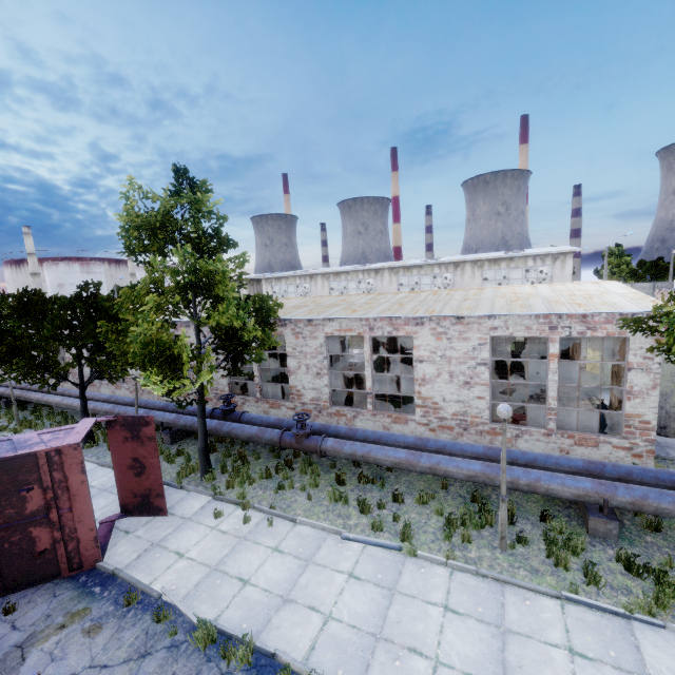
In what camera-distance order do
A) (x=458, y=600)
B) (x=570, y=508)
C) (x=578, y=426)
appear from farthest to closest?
(x=578, y=426) → (x=570, y=508) → (x=458, y=600)

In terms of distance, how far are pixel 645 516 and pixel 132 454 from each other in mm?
13590

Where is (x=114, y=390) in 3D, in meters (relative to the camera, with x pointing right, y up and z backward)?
(-14.13, -3.37, -21.38)

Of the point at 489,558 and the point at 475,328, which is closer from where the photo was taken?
the point at 489,558

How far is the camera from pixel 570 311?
10.2 m

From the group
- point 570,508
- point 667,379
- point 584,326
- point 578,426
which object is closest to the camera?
point 570,508

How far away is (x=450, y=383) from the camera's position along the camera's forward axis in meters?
12.2

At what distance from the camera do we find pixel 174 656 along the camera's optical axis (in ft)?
19.4

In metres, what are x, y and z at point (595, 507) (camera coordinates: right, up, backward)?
(6.29, -4.15, -8.23)

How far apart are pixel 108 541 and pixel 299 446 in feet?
18.2

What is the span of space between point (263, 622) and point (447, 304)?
37.4 feet

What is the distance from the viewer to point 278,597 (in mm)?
6934

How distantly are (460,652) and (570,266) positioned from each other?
30.8 metres

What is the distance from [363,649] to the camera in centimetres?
584

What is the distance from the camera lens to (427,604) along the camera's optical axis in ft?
21.6

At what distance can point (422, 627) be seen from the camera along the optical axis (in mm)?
6156

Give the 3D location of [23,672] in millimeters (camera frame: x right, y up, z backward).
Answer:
(-5407, -5771, -5816)

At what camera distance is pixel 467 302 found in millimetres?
13477

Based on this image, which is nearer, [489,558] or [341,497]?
[489,558]

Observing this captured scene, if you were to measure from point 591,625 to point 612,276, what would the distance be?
80103 mm

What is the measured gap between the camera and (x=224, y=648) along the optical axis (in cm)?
576

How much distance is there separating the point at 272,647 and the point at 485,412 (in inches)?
358

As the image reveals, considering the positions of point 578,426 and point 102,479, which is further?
point 578,426
